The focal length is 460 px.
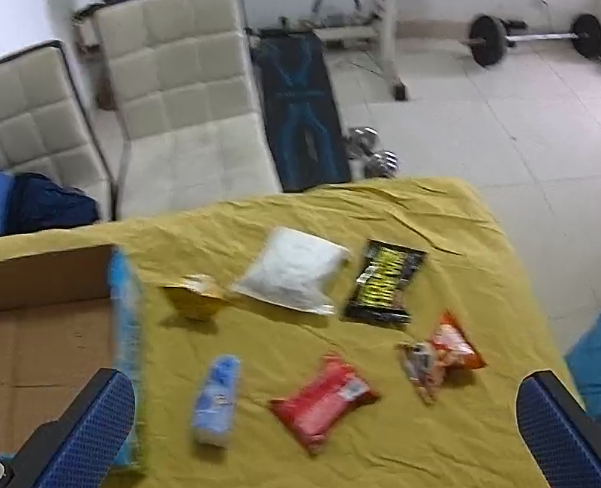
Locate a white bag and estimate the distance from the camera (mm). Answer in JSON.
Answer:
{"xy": [294, 275], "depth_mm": 570}

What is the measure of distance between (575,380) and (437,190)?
49.5cm

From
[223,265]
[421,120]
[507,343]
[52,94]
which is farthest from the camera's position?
[421,120]

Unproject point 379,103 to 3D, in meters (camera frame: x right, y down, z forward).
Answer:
(0.357, -0.646, 2.030)

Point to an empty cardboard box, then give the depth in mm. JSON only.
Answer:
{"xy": [20, 362], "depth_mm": 543}

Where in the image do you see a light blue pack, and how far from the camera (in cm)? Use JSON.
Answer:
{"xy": [217, 399], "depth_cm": 47.4}

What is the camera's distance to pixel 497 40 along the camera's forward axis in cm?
203.1

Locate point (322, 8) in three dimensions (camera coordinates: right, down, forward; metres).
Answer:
(0.100, -1.184, 2.114)

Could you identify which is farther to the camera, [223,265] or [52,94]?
[52,94]

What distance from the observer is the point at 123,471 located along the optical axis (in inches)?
18.12

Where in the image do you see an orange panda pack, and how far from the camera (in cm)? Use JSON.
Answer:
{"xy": [440, 352], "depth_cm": 49.7}

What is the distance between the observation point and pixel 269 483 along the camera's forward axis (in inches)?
18.20

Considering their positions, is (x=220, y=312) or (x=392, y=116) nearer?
(x=220, y=312)

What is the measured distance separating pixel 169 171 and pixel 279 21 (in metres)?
1.366

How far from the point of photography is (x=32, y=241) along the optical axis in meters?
0.670

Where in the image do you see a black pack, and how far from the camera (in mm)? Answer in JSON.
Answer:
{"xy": [383, 281], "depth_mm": 595}

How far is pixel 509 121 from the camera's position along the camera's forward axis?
1938 millimetres

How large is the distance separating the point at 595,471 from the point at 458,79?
2360 millimetres

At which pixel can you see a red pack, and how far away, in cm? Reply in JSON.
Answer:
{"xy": [323, 399], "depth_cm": 49.5}

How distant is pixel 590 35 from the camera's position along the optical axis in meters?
2.214

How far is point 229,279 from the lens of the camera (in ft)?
2.035

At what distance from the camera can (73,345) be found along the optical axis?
21.96 inches

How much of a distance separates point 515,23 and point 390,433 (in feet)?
8.633
